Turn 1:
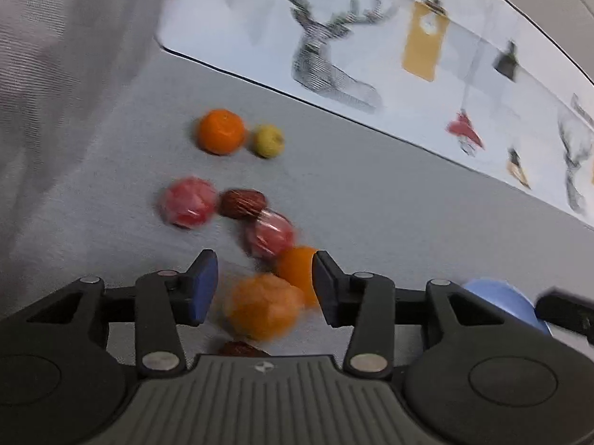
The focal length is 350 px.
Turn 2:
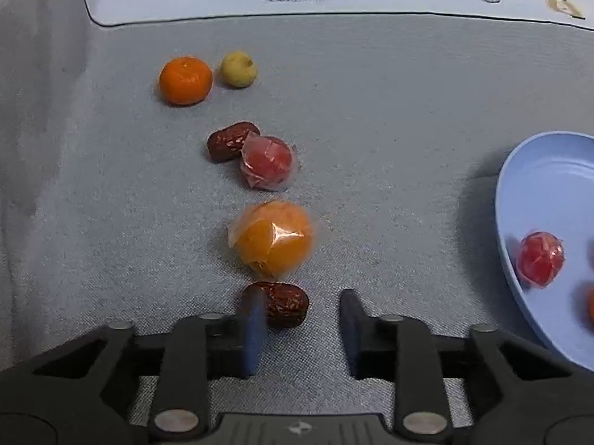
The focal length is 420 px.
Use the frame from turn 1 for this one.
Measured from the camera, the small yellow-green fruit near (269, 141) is 284 millimetres away.
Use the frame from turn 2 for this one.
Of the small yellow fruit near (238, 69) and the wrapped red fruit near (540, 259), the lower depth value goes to the wrapped red fruit.
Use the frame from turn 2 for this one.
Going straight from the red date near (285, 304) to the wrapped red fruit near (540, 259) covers 144 millimetres.
